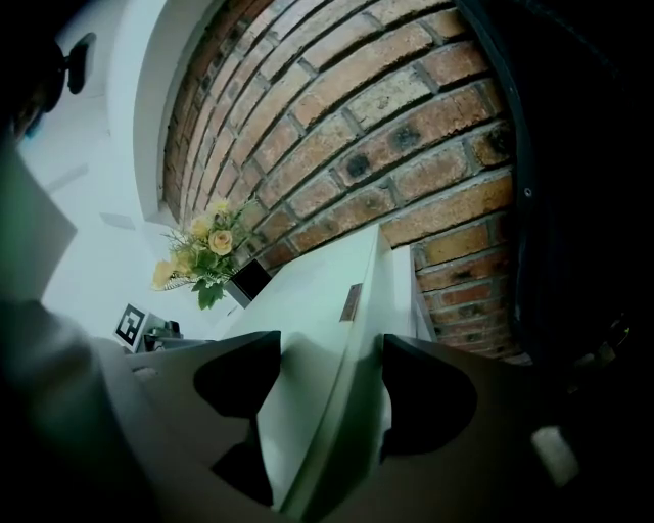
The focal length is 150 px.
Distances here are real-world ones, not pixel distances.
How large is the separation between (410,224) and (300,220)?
0.20 meters

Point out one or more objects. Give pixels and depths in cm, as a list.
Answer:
- folder (317, 296): 12.2 cm

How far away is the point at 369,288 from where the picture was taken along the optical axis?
0.352 ft

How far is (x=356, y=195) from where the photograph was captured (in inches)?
9.03

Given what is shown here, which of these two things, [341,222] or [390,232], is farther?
[341,222]

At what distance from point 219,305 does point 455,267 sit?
967mm

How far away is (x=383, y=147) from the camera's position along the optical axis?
0.17 meters

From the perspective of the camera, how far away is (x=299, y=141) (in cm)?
21.2

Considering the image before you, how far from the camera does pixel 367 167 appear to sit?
0.652ft

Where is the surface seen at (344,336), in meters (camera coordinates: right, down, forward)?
(0.009, 0.046, 0.085)

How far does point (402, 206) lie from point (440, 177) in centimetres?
6.8

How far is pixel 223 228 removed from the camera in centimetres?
22.4

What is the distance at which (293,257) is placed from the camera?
1.211 feet

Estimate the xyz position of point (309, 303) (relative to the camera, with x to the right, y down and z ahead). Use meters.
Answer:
(-0.016, 0.037, 0.120)

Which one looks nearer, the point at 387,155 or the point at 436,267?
the point at 387,155

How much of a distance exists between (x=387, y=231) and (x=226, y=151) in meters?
0.39

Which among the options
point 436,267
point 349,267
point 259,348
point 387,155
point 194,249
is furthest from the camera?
point 436,267

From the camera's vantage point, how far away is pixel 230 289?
0.35 meters
